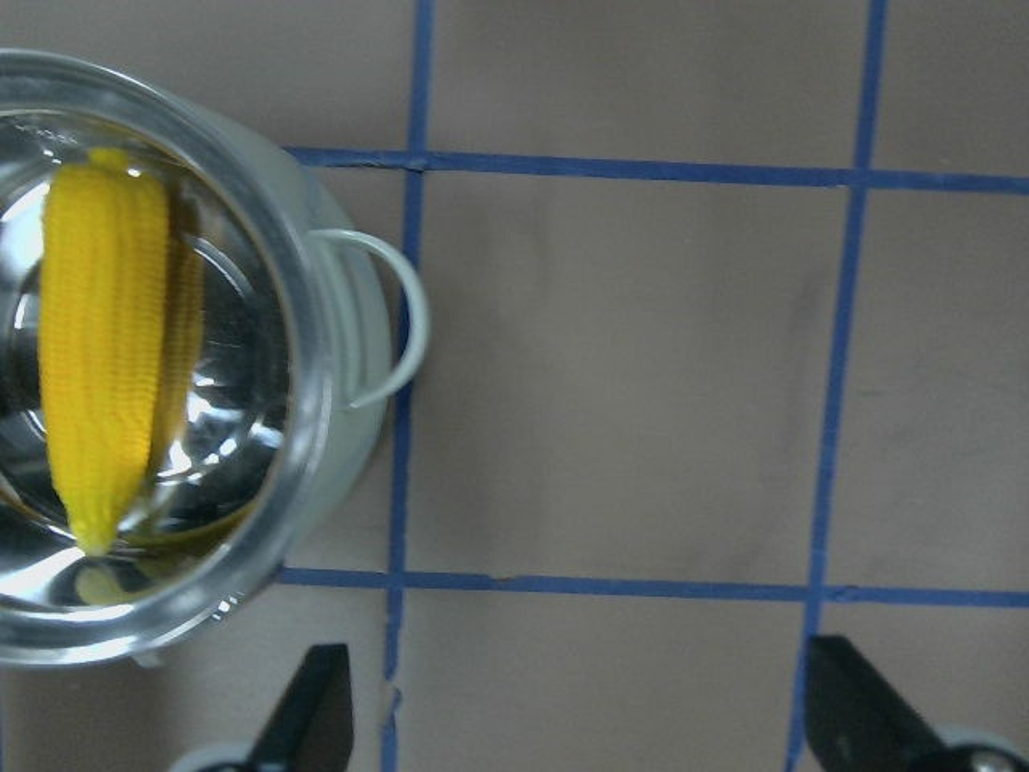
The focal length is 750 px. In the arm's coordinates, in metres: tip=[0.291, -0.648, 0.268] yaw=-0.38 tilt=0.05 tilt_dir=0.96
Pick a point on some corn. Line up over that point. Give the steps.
Corn: at (119, 304)
Where the gripper would land: (538, 464)
Gap right in the image ≈ -0.185 m
Gap up in the image ≈ 0.090 m
Image right, in the arm's axes = (cos(yaw), sin(yaw)) = (cos(-0.38), sin(-0.38)) = (0.929, -0.371)
Image up, in the arm's axes = (-sin(yaw), cos(yaw)) = (0.371, 0.929)
Move = gap right · image right + gap up · image up = -0.185 · (0.929, -0.371) + 0.090 · (0.371, 0.929) = (-0.138, 0.152) m
Goal = tip + move = (0.291, -0.648) + (-0.138, 0.152) = (0.153, -0.496) m
Length of the move = √((-0.138)² + 0.152²) = 0.205 m
Lined up already (within 0.02 m)? 0.205 ≥ 0.02, so no
